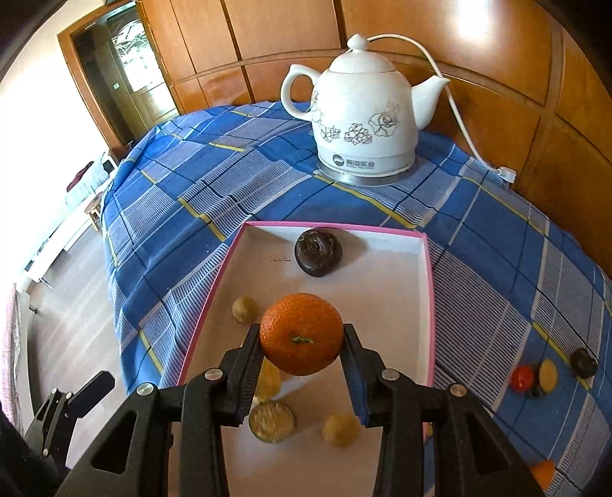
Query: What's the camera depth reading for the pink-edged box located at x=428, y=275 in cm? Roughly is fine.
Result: 17 centimetres
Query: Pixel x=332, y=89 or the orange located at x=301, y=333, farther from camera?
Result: pixel x=332, y=89
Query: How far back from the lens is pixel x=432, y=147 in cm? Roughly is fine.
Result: 33 centimetres
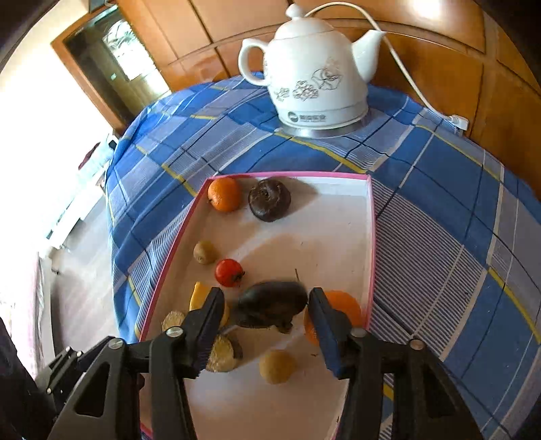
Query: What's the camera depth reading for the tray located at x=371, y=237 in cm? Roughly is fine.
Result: 15 centimetres
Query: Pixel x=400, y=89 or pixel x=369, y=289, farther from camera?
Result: pixel x=400, y=89
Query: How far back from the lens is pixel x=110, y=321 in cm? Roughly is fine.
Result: 101 centimetres
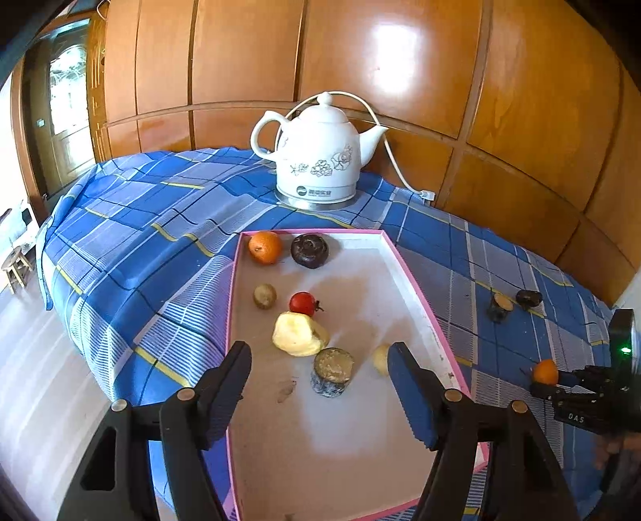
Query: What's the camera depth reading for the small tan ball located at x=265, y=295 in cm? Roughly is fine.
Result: 23 centimetres
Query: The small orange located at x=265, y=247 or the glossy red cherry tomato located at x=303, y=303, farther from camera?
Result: the small orange
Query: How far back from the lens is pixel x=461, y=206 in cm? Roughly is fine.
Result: 48 centimetres
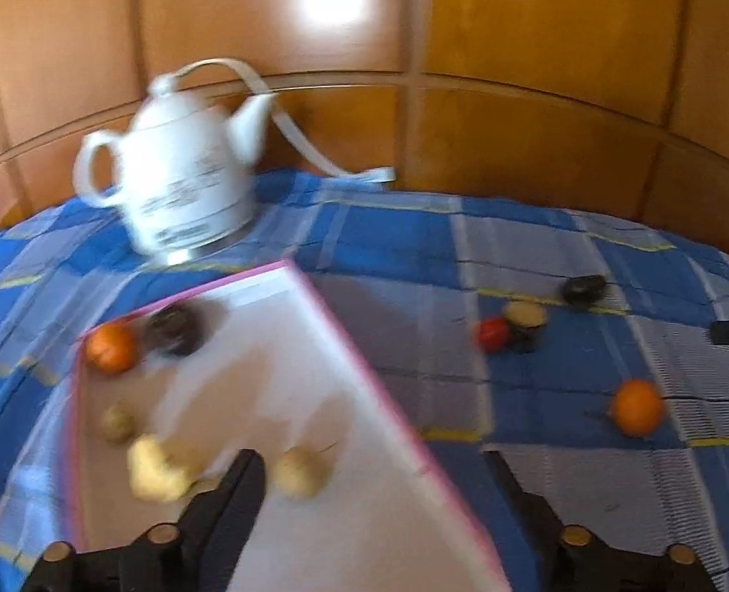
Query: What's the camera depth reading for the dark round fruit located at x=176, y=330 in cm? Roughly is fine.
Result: 27 centimetres
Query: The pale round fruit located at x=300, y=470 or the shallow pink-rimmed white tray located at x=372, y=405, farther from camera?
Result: the shallow pink-rimmed white tray
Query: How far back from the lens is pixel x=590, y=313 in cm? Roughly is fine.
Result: 33 centimetres
